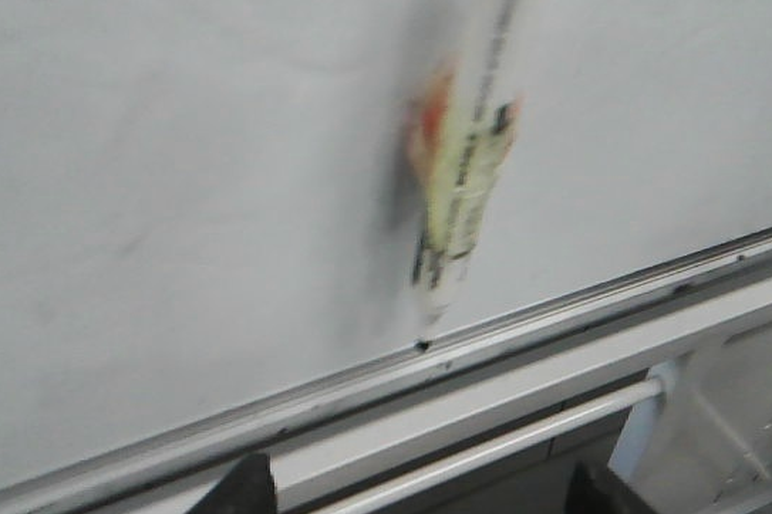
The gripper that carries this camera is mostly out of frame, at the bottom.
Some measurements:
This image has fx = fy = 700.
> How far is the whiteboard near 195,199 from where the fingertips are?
9.6 cm
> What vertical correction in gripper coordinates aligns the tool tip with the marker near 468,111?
up by 5.8 cm
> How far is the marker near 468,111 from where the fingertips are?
8.8 cm
